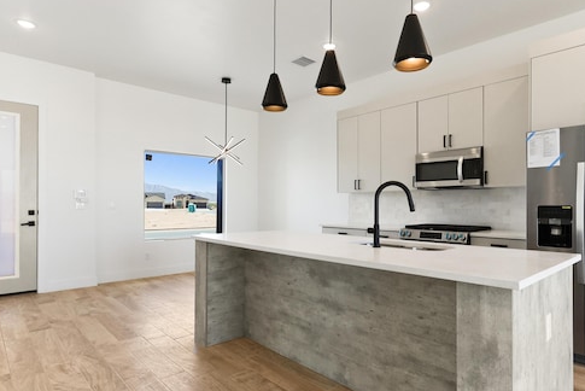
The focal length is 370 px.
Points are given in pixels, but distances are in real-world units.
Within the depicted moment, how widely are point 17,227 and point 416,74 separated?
535cm

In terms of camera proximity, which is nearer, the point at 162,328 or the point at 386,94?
the point at 162,328

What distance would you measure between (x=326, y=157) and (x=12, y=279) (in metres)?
4.48

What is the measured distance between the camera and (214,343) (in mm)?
3042

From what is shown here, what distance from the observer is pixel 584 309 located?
8.53 feet

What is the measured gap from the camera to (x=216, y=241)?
109 inches

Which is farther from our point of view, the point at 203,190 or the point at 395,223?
the point at 203,190

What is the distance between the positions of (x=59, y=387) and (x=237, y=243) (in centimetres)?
141

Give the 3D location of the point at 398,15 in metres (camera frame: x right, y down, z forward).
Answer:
(1.01, -1.71, 3.53)

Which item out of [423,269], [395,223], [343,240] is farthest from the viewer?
[395,223]

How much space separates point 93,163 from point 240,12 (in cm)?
318

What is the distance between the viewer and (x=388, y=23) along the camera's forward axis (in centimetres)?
370

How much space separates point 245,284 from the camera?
127 inches

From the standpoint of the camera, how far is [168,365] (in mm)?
2695

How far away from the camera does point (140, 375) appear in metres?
2.53

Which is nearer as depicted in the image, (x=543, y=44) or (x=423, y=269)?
(x=423, y=269)

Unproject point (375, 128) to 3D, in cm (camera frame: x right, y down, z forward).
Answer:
(107, -85, 472)

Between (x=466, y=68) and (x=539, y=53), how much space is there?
1.27 meters

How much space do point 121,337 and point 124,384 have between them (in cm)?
97

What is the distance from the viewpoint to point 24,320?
3768 millimetres

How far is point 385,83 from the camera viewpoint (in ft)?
16.6

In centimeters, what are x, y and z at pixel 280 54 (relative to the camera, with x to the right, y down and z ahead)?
(-14, -169, 453)

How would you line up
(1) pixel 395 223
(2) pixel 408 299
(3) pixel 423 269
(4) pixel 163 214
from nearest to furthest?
(3) pixel 423 269
(2) pixel 408 299
(1) pixel 395 223
(4) pixel 163 214
